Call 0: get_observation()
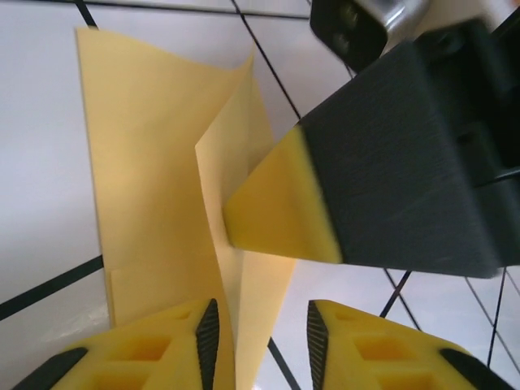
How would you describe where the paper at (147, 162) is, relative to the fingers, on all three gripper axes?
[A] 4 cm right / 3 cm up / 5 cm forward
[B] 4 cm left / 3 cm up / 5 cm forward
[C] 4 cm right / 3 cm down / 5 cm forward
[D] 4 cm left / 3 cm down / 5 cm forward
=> [B] 4 cm left / 3 cm up / 5 cm forward
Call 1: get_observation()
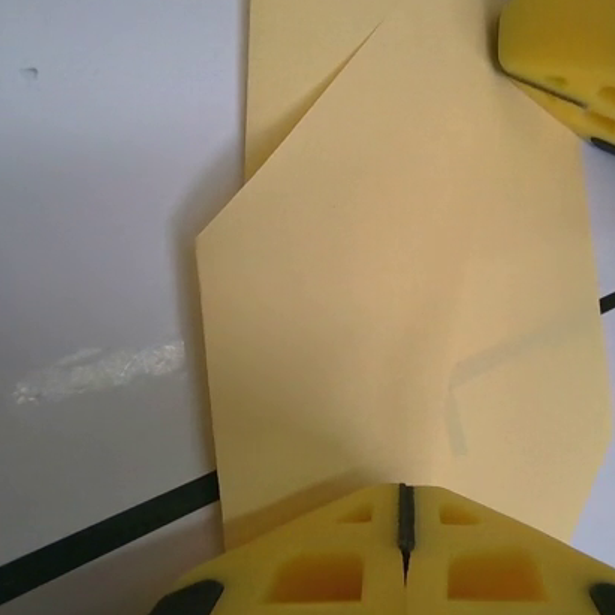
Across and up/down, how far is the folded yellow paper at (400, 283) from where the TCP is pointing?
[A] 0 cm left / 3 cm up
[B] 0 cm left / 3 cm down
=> [A] 0 cm left / 3 cm up
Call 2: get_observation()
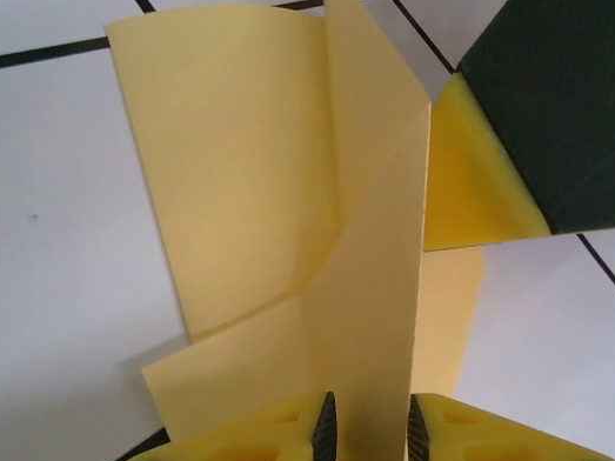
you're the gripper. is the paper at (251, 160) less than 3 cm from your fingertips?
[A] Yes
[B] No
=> [B] No
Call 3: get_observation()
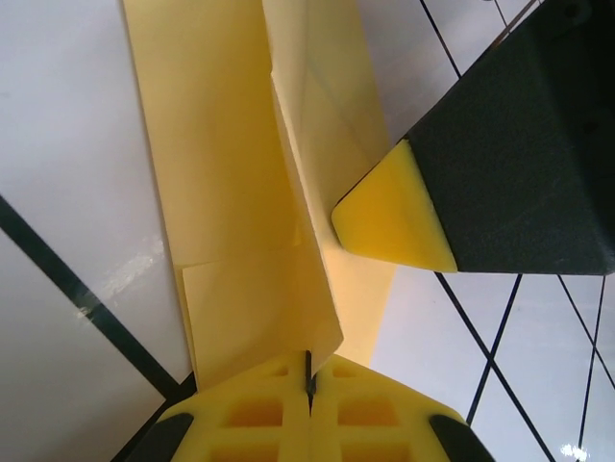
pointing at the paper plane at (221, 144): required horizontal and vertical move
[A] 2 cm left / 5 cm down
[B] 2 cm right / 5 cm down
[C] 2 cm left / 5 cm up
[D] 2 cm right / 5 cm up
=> [C] 2 cm left / 5 cm up
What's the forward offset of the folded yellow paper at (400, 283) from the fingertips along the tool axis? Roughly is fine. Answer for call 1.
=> 3 cm
